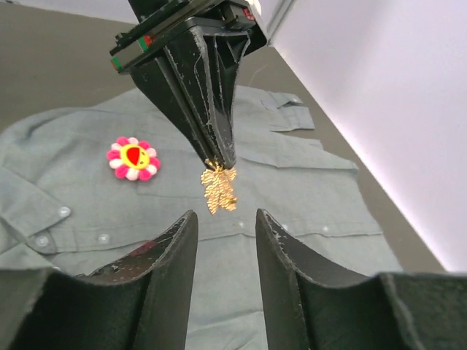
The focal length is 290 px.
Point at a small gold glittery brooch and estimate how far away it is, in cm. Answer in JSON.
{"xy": [216, 178], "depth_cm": 17.7}
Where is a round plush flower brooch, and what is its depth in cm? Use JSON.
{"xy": [133, 160], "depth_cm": 37.7}
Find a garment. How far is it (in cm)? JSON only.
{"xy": [74, 218], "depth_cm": 31.8}
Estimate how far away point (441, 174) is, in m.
0.588
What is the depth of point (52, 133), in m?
0.352
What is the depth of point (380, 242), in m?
0.534
